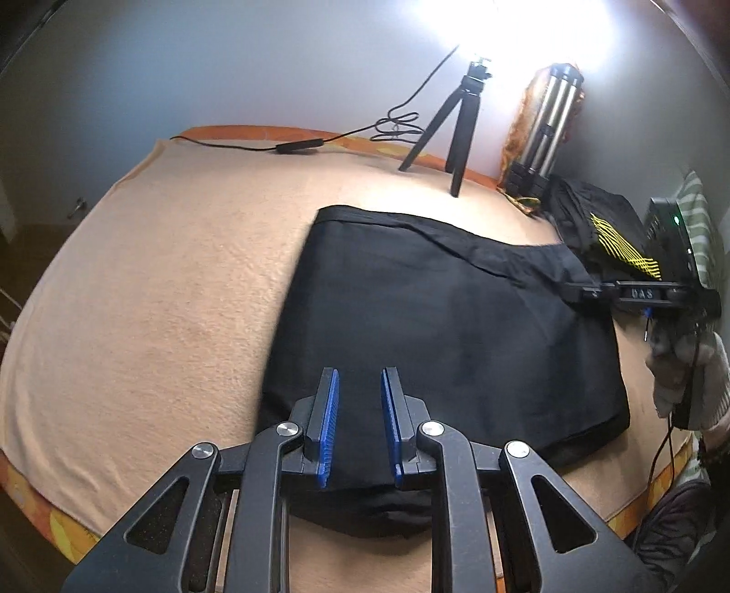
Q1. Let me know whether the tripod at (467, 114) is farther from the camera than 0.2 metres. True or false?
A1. true

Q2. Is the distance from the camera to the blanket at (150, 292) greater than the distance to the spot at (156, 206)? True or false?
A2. false

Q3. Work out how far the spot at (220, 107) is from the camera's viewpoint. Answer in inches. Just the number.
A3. 13.6

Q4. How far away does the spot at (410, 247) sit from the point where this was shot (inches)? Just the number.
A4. 9.2

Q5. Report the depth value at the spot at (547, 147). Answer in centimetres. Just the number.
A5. 32.2

